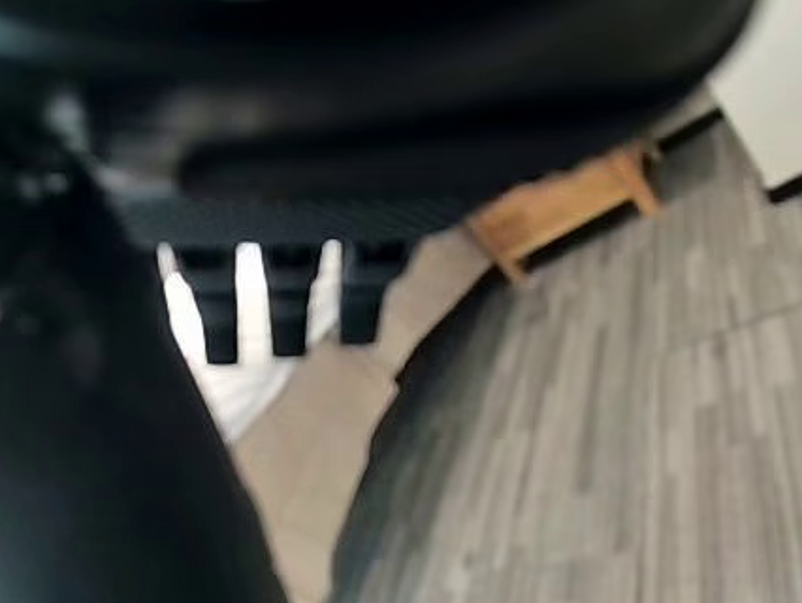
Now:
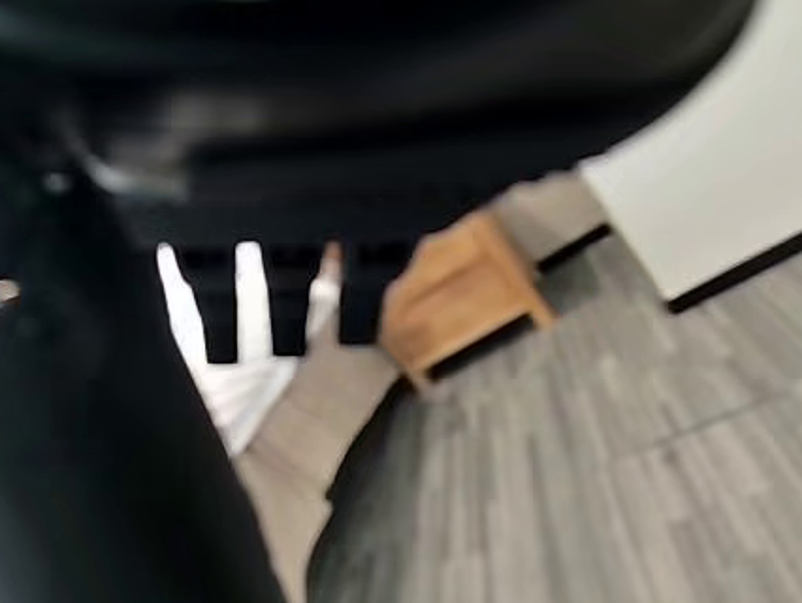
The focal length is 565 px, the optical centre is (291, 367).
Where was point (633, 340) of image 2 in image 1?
[724, 231]
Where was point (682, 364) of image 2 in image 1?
[763, 258]
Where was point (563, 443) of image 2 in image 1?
[627, 335]
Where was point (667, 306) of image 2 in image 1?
[768, 195]
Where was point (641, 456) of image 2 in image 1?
[694, 348]
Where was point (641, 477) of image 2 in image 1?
[685, 367]
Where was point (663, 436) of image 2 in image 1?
[720, 328]
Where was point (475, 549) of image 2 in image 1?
[525, 427]
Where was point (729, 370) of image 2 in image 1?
out of view
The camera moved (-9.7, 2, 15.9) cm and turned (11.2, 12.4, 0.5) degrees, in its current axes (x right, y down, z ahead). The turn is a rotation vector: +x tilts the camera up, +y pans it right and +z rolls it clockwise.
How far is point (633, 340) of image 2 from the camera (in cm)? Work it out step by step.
Match in image 1: (724, 231)
Lens distortion: small
Corrected for the turn = (724, 231) rotated by (-11.2, -12.4, -0.5) degrees = (547, 351)
Shift in x = 547 - 633 = -86 px
Pixels from centre = 547 - 291 = 256 px
Depth = (focal length × move right - pixels from centre × move ahead) / shift = (565 × (-9.7) - 256 × 15.9) / (-86) = (-5480.5 - 4070.4) / (-86) = -9550.9 / (-86) = 111.1 cm
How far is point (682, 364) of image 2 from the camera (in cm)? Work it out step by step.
Match in image 1: (763, 258)
Lens distortion: small
Corrected for the turn = (763, 258) rotated by (-11.2, -12.4, -0.5) degrees = (579, 374)
Shift in x = 579 - 682 = -103 px
Pixels from centre = 579 - 291 = 288 px
Depth = (focal length × move right - pixels from centre × move ahead) / shift = (565 × (-9.7) - 288 × 15.9) / (-103) = (-5480.5 - 4579.2) / (-103) = -10059.7 / (-103) = 97.7 cm
